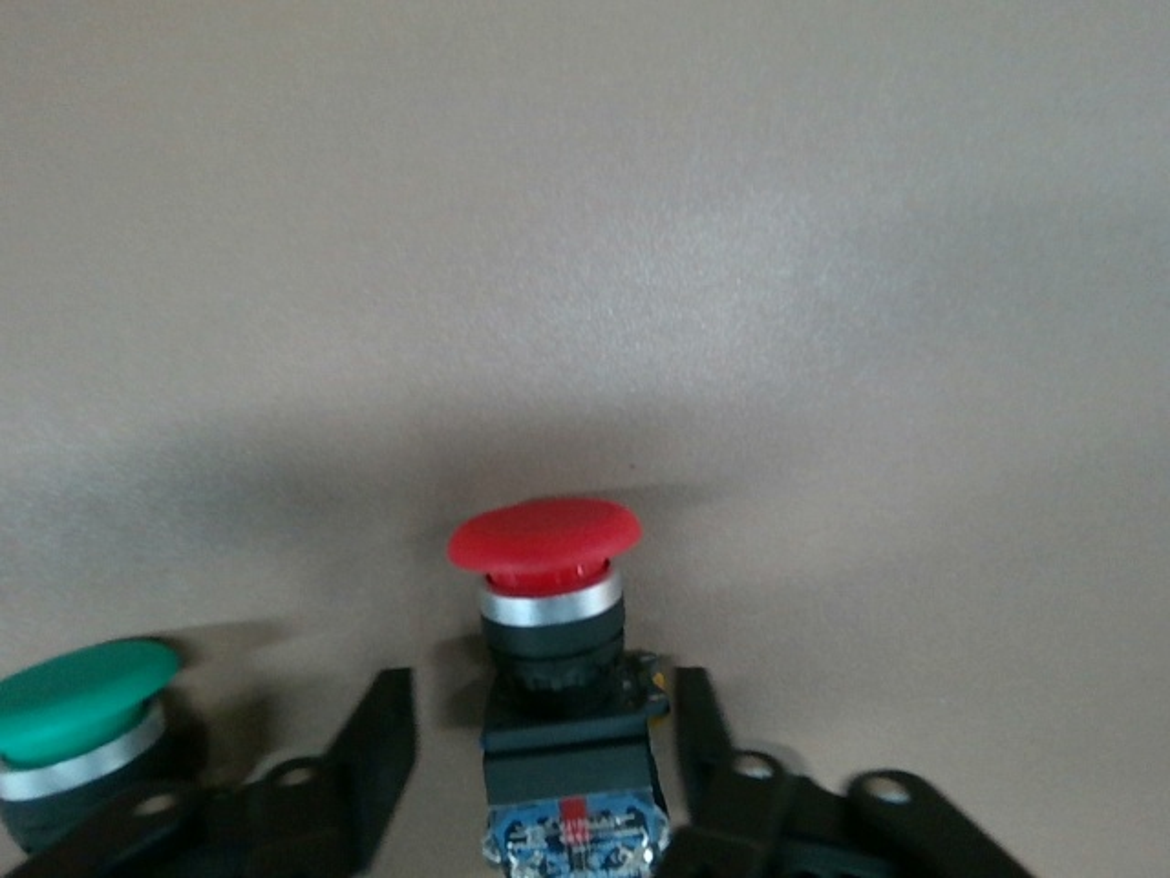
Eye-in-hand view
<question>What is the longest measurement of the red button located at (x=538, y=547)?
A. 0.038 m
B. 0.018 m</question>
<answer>A</answer>
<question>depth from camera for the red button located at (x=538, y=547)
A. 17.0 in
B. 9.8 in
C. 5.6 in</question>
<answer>C</answer>
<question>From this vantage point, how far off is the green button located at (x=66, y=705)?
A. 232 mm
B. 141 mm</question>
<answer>B</answer>
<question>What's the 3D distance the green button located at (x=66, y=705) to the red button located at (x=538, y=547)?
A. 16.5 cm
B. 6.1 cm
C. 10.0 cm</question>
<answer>C</answer>
